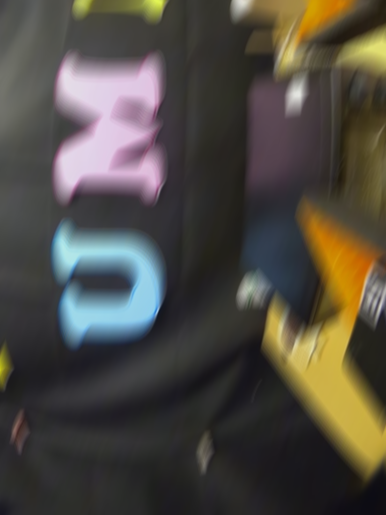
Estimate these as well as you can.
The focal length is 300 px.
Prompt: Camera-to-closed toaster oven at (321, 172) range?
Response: 0.290 m

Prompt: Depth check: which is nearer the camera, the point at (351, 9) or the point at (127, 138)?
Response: the point at (351, 9)

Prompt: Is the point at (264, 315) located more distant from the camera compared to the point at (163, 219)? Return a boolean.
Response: true

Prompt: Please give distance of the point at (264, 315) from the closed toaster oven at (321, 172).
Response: 0.720 m

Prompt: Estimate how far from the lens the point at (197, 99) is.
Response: 0.712 m

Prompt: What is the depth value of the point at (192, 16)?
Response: 0.638 m

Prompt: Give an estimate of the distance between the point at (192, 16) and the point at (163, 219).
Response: 0.581 m

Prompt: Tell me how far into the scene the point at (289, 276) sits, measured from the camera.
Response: 0.393 m

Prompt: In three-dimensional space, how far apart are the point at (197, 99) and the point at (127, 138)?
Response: 0.239 m

